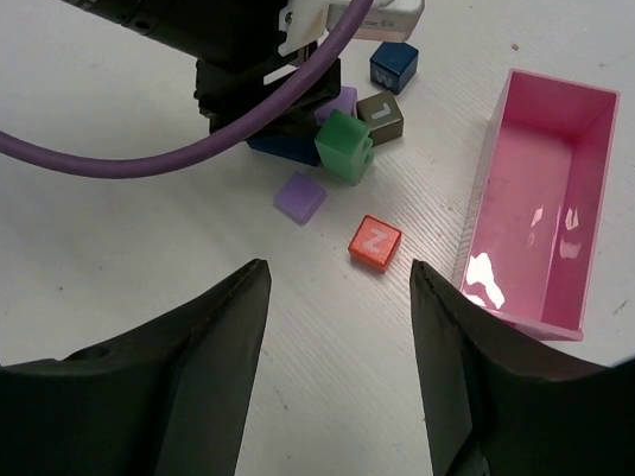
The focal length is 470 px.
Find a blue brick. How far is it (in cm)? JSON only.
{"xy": [394, 62], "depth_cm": 36.9}
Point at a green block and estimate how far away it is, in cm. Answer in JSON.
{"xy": [343, 143], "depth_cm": 32.1}
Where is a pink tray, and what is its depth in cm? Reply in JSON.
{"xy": [526, 260], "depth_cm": 34.8}
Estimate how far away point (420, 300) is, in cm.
12.7
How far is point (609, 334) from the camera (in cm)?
33.4
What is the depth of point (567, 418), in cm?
4.7
